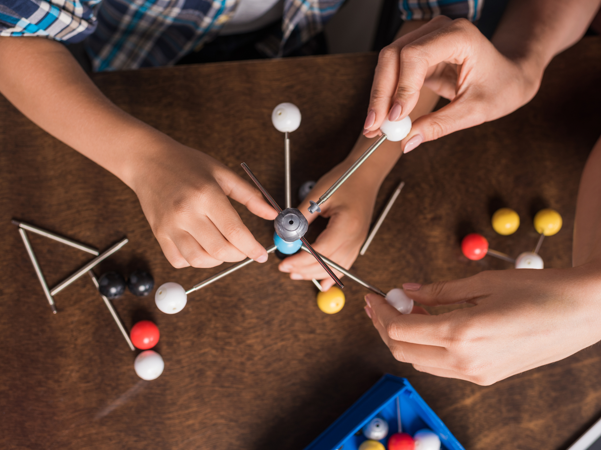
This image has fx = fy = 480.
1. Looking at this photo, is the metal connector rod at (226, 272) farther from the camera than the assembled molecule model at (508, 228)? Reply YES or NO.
NO
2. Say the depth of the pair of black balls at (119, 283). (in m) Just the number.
0.315
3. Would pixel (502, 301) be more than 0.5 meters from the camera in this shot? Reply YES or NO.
NO
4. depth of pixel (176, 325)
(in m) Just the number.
0.325
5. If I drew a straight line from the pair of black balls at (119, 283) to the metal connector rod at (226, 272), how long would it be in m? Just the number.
0.086
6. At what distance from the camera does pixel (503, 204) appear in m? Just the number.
0.357
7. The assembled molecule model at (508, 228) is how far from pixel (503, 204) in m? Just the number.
0.022
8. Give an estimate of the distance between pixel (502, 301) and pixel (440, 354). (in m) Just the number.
0.044
